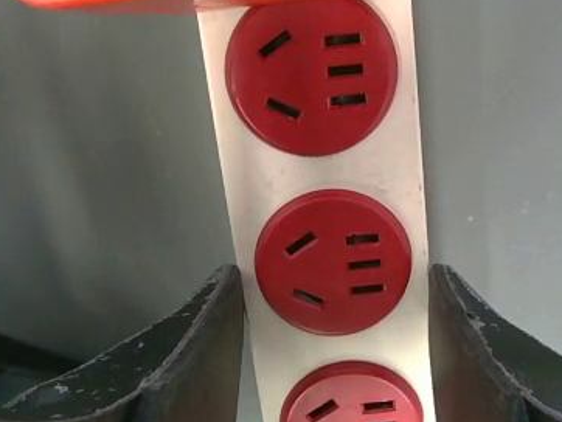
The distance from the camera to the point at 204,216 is 18.1cm.
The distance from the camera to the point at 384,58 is 12.6cm.
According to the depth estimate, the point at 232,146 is 14.1cm from the camera.
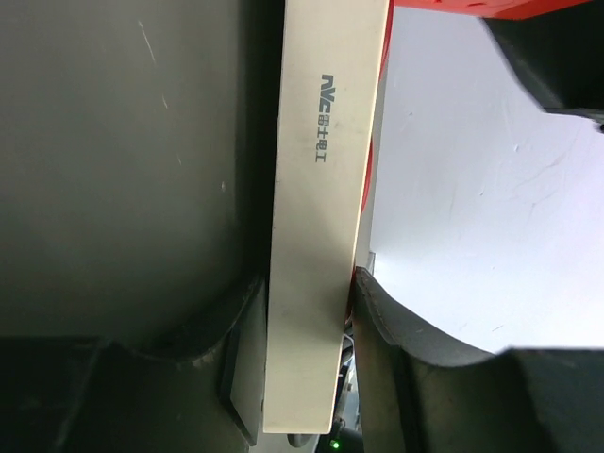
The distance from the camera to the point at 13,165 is 5.3cm.
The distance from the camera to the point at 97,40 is 6.2cm.
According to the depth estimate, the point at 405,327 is 8.5cm from the camera.
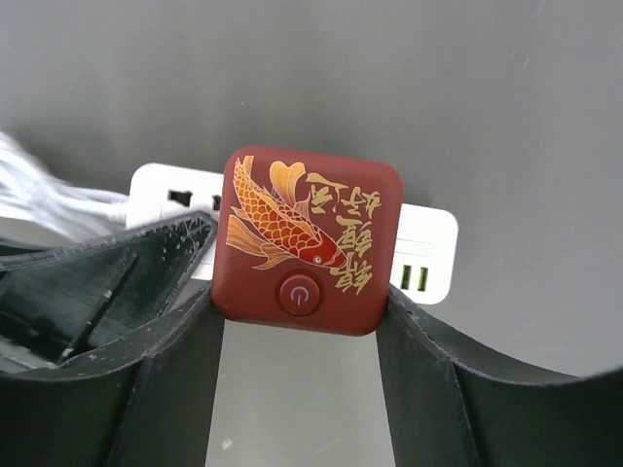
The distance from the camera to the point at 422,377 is 8.5cm.
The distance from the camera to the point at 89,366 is 7.0cm.
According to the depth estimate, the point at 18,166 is 23.1cm from the camera.
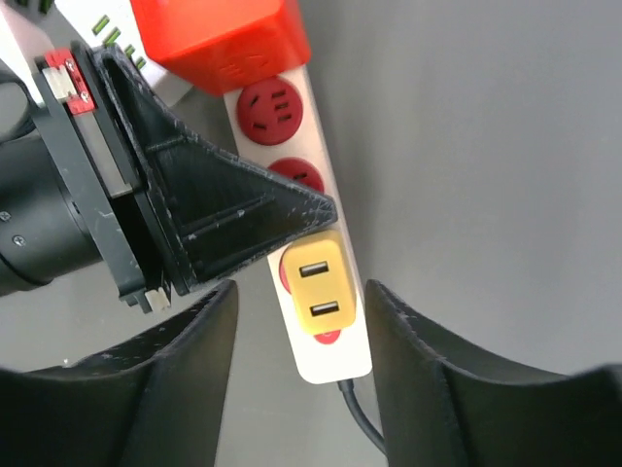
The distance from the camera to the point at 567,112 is 21.6cm.
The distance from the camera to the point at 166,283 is 15.9cm.
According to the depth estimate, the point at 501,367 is 7.1cm from the camera.
